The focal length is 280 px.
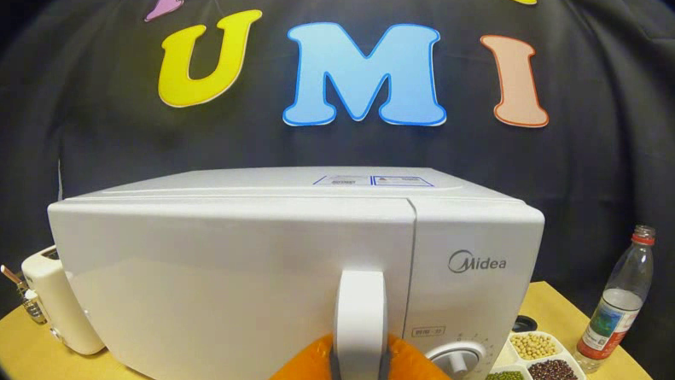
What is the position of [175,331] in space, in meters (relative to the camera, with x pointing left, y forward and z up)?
(0.116, 0.145, -0.105)

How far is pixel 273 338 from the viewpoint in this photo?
134 mm

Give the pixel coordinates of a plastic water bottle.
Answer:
[615, 308]

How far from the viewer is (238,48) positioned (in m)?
0.57

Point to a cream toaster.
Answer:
[58, 305]

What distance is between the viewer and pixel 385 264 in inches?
4.76

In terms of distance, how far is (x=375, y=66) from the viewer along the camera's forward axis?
53.9 cm

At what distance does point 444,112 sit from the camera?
1.744 ft

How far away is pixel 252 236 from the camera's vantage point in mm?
126

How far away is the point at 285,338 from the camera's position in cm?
13.2

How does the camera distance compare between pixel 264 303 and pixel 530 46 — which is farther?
pixel 530 46

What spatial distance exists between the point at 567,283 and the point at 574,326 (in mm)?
344

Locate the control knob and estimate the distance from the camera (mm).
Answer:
(455, 359), 117 mm

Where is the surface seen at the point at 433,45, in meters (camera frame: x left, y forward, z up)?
(-0.200, 0.521, 0.379)

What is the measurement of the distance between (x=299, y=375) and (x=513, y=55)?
75.5 cm

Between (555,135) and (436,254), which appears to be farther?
(555,135)

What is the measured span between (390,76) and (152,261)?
55.8 centimetres

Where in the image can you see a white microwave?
[232,283]

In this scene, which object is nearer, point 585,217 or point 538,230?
point 538,230

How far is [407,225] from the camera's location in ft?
0.39

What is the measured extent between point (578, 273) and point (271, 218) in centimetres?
75.8
